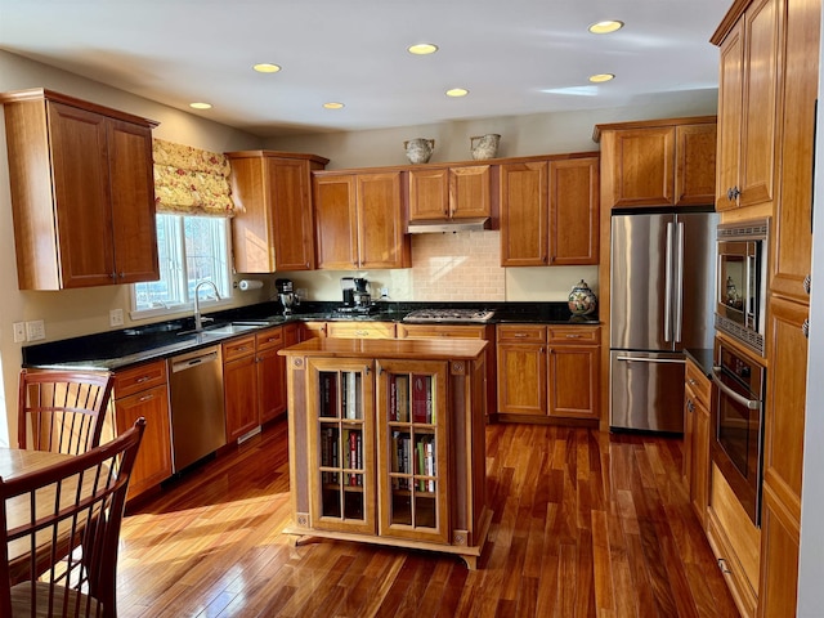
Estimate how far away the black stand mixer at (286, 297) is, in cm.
574.6
